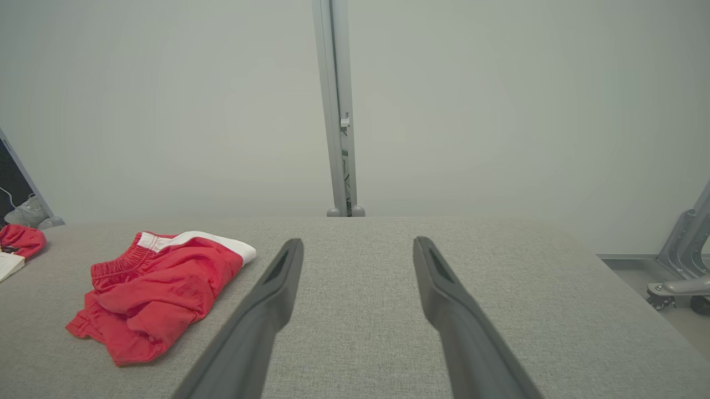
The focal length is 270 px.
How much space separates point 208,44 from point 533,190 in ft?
2.94

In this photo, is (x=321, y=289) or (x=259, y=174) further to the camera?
(x=259, y=174)

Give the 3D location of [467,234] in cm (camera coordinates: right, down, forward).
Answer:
(17.8, 2.0, 42.5)

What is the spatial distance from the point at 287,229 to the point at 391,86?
17.05 inches

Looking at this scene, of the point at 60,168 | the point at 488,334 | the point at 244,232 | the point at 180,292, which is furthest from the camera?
the point at 60,168

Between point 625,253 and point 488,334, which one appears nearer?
point 488,334

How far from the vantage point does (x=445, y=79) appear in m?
0.63

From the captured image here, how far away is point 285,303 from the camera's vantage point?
0.272 feet

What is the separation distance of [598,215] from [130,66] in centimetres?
129.8

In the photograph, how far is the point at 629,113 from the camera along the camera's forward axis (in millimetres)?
615

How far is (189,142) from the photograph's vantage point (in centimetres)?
73.7

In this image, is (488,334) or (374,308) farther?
(374,308)

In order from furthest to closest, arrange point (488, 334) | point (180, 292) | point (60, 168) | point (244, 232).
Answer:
point (60, 168)
point (244, 232)
point (180, 292)
point (488, 334)

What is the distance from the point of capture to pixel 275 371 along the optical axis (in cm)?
23.8

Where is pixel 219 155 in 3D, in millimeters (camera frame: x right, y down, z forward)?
(-369, -184, 750)

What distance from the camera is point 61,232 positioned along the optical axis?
1.701 feet

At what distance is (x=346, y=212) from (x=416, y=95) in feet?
1.21

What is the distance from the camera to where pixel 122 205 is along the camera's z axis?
0.85 meters

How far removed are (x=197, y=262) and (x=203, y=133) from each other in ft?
1.81

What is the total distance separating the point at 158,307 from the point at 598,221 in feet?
3.34

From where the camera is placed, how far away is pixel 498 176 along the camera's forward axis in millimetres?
724

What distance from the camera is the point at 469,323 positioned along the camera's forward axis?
0.231ft

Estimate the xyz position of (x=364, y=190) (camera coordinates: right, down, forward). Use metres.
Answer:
(0.031, -0.089, 0.784)
